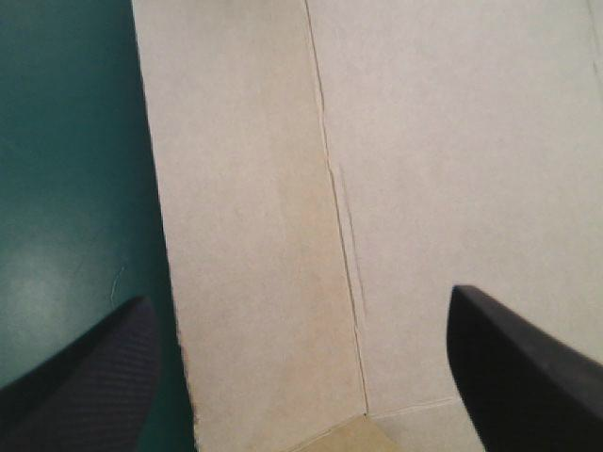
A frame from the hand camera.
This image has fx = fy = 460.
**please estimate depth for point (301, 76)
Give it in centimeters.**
Estimated at 27.9 cm.

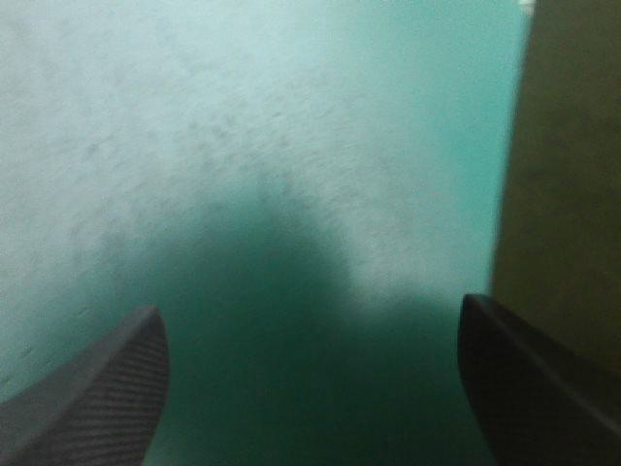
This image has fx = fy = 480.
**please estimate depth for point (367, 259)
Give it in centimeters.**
Estimated at 41.6 cm.

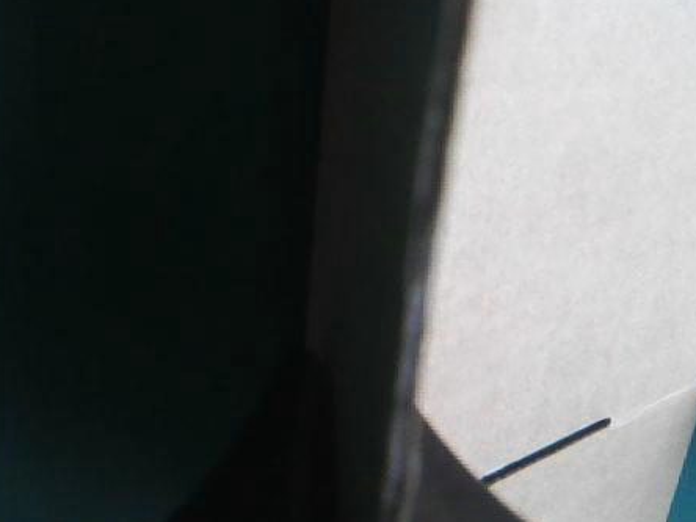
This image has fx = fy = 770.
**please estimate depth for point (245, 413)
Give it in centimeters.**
Estimated at 14.8 cm.

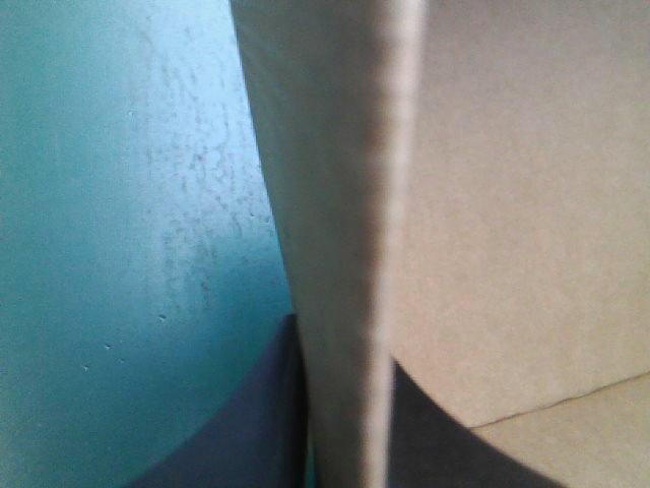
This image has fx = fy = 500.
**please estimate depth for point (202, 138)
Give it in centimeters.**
Estimated at 31.1 cm.

